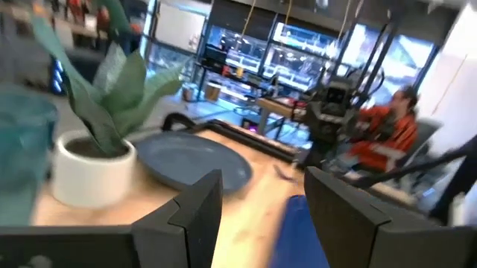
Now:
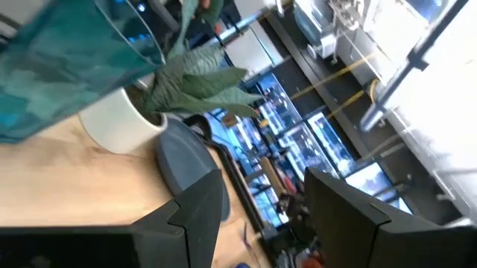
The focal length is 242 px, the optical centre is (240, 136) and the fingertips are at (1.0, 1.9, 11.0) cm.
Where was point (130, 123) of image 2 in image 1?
[100, 173]
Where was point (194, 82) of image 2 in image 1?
[114, 98]
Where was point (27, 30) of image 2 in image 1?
out of view
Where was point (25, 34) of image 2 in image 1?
out of view
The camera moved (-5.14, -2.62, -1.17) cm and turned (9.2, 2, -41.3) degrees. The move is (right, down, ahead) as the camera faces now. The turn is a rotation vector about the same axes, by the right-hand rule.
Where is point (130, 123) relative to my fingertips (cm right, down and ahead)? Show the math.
Match in image 1: (100, 173)
Lens distortion: small
Corrected for the turn = (100, 173) rotated by (-9.2, -2, 41.3) degrees = (86, 103)
Disparity in x = 86 - 130 = -44 px
Pixels from centre = 86 - 240 = -154 px
Depth = (focal length * move right - pixels from centre * move ahead) / disparity = (242 * (-5.14) - (-154) * (-1.17)) / (-44) = (-1243.88 - 180.18) / (-44) = -1424.06 / (-44) = 32.4 cm
Right of the camera = (x - centre x) * depth / focal length = (130 - 240) * 32.4 / 242 = -14.7 cm
Down from the camera = (y - centre y) * depth / focal length = (123 - 136) * 32.4 / 242 = -1.7 cm
From the fingertips = (right, down, depth) - fingertips = (-14.7, -1.7, 32.4) - (1.0, 1.9, 11.0) = (-15.7, -3.6, 21.4) cm
Is that point where the fingertips would close? no
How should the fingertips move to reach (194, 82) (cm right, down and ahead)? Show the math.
Match in image 1: (114, 98)
Lens distortion: small
Corrected for the turn = (114, 98) rotated by (-9.2, -2, 41.3) degrees = (151, 59)
Disparity in x = 151 - 194 = -43 px
Pixels from centre = 151 - 240 = -89 px
Depth = (focal length * move right - pixels from centre * move ahead) / disparity = (242 * (-5.14) - (-89) * (-1.17)) / (-43) = (-1243.88 - 104.13) / (-43) = -1348.01 / (-43) = 31.3 cm
Right of the camera = (x - centre x) * depth / focal length = (194 - 240) * 31.3 / 242 = -5.9 cm
Down from the camera = (y - centre y) * depth / focal length = (82 - 136) * 31.3 / 242 = -7.0 cm
From the fingertips = (right, down, depth) - fingertips = (-5.9, -7.0, 31.3) - (1.0, 1.9, 11.0) = (-6.9, -8.9, 20.3) cm
Is that point where the fingertips would close? no
